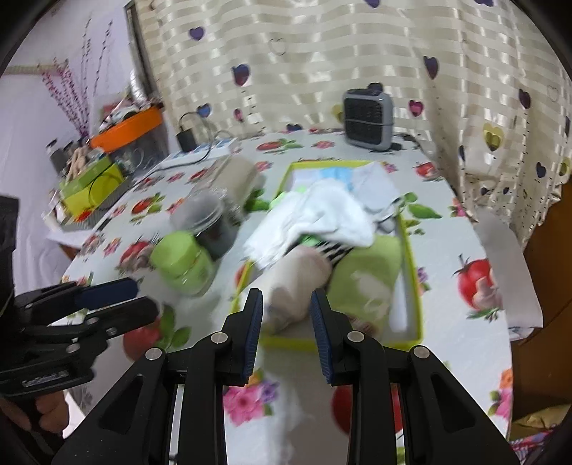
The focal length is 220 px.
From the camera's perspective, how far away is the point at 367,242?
0.175m

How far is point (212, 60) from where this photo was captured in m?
0.443

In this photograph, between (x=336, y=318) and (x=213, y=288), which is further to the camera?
(x=213, y=288)

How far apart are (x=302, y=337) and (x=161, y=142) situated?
0.838 metres

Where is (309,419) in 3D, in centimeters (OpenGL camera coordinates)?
(1.9, -13.5, -12.3)

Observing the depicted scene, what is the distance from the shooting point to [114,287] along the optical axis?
137 millimetres

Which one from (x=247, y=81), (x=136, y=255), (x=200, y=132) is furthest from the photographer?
(x=200, y=132)

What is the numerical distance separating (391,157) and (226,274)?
384mm

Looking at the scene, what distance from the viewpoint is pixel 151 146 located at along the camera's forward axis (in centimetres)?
64.4

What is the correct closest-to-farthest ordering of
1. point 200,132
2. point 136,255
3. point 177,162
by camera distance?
point 136,255 → point 177,162 → point 200,132

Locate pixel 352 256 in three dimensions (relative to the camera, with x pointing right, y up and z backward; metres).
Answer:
(0.059, -0.014, -0.186)

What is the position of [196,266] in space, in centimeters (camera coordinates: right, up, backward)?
(-8.9, -2.7, -20.9)

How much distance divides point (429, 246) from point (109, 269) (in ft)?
1.584

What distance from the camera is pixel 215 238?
24.9 centimetres

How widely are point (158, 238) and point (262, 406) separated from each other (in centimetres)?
29.9

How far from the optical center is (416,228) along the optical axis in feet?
0.789

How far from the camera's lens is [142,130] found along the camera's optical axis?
0.545 m

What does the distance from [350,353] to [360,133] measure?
45.8cm

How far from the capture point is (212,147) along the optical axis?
0.543 metres

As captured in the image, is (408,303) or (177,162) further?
(177,162)

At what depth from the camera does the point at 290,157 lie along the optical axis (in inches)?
17.74

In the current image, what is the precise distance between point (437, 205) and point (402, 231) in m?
0.129

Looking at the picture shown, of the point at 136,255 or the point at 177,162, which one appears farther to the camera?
the point at 177,162
